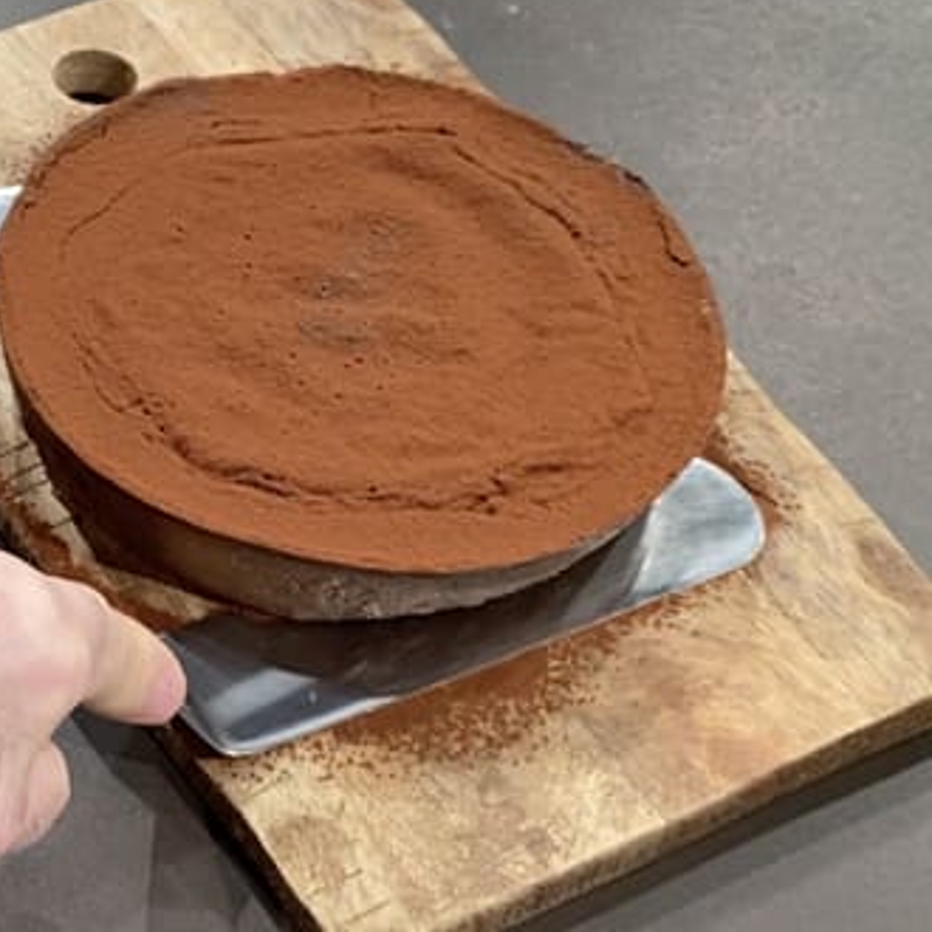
Is the spot at pixel x=38, y=605 at a shallower depth than the round chocolate cake?
[a] Yes
[b] No
a
what is distance of the metal offset spatula @ x=453, y=642 to the camera
[a] 1.85 m
[b] 0.45 m
[c] 0.92 m
c
Quick one: depth of the spot at pixel x=899, y=687?
[a] 0.54 m
[b] 0.93 m
[c] 1.58 m
b
